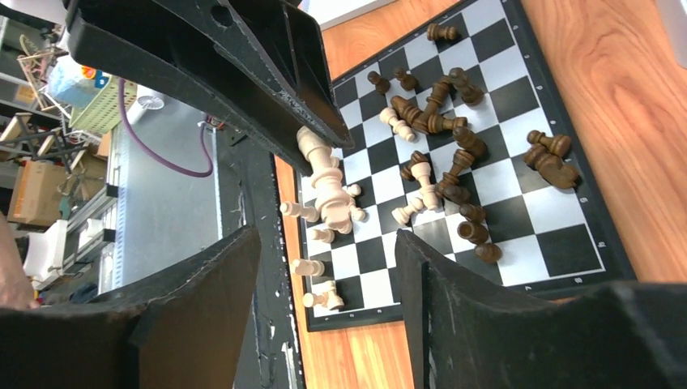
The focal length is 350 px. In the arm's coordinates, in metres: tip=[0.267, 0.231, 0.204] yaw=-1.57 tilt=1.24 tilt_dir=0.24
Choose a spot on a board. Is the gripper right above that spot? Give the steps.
Board: at (549, 223)
Where the gripper would land: (457, 263)
Error right in the image ≈ 0.071 m
Error up in the image ≈ 0.025 m
Image right, in the arm's axes = (cos(yaw), sin(yaw)) = (cos(-1.57), sin(-1.57)) = (0.001, -1.000)
Image up, in the arm's axes = (-sin(yaw), cos(yaw)) = (1.000, 0.001)
Move = error right * image right + error up * image up = 0.071 * (0.001, -1.000) + 0.025 * (1.000, 0.001) = (0.025, -0.071) m
New position = tip + move = (0.267, 0.231) + (0.025, -0.071) = (0.292, 0.160) m
Length of the move = sqrt(0.025^2 + (-0.071)^2) = 0.075 m
Lined up (within 0.02 m)? 0.075 >= 0.02, so no
